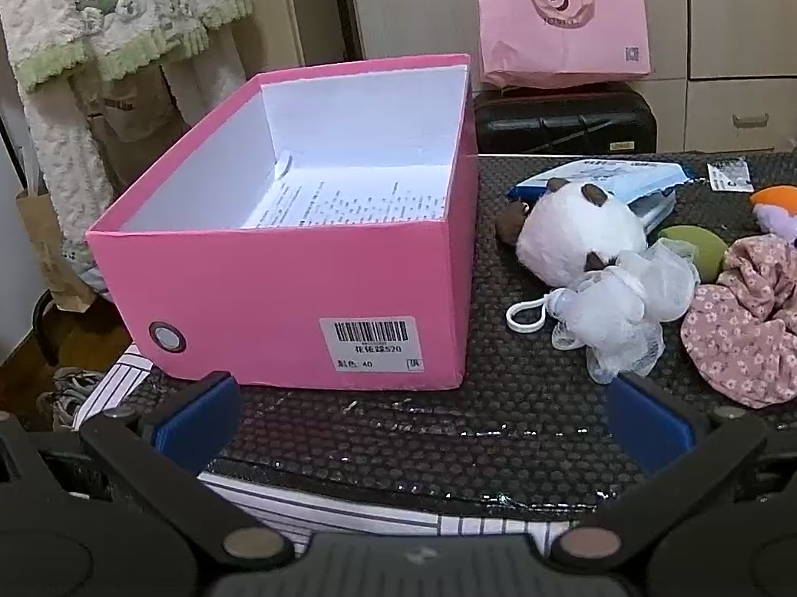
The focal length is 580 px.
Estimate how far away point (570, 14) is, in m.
0.957
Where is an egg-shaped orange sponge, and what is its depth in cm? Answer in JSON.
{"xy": [788, 197], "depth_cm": 36.2}
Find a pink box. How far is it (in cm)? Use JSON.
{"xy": [297, 242], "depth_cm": 25.9}
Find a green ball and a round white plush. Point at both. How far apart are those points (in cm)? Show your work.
Green ball: at (707, 242), depth ≈ 33.5 cm
Round white plush: at (566, 225), depth ≈ 33.1 cm
Difference across the image ≈ 9.8 cm
Depth difference = 33.5 − 33.1 = 0.4 cm
Distance = √(difference across the image² + depth difference²) = √(9.8² + 0.4²) = 9.8 cm
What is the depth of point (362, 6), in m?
1.081
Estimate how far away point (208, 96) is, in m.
1.208
